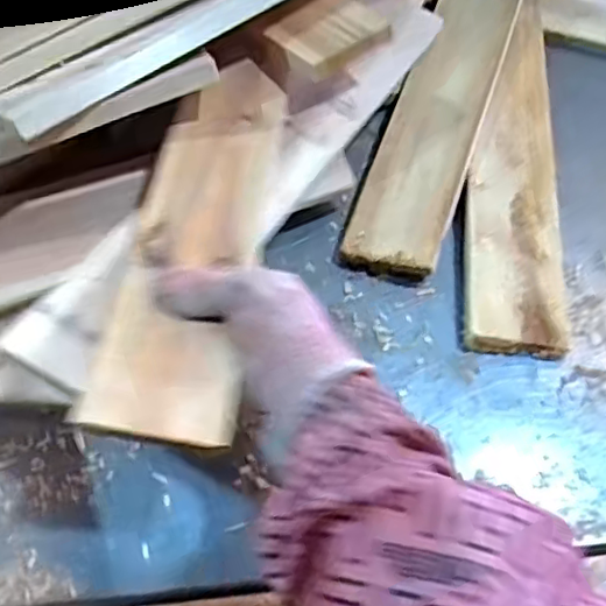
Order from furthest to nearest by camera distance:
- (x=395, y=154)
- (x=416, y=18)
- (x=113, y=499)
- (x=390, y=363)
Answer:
(x=416, y=18) > (x=395, y=154) > (x=390, y=363) > (x=113, y=499)

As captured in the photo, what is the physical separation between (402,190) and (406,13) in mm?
209

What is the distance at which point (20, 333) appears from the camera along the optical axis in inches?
17.20

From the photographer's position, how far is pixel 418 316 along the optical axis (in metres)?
0.586

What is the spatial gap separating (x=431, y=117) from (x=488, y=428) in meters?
0.282

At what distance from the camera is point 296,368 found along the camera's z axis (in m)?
0.403

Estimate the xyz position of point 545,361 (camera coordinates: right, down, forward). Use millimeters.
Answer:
(189, 46, 562)

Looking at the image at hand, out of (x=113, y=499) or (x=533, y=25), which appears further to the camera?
(x=533, y=25)

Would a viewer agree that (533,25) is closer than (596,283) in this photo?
No

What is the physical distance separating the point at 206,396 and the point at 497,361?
0.251m

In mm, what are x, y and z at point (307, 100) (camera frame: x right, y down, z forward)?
(4, -156, 569)

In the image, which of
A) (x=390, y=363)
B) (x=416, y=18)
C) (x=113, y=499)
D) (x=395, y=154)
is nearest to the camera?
(x=113, y=499)

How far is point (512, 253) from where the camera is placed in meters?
0.598

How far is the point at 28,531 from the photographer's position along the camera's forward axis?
0.495 meters

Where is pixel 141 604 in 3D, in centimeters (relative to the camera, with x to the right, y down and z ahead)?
(-10.1, 18.9, 46.9)

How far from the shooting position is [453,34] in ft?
2.276

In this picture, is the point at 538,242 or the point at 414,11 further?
the point at 414,11

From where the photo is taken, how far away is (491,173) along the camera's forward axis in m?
0.630

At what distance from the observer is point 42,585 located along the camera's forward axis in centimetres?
47.6

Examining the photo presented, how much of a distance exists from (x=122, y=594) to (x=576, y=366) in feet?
1.198

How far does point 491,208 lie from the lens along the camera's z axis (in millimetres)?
616

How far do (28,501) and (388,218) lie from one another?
34.0 cm

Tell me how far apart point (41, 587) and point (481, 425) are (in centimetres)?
31.8
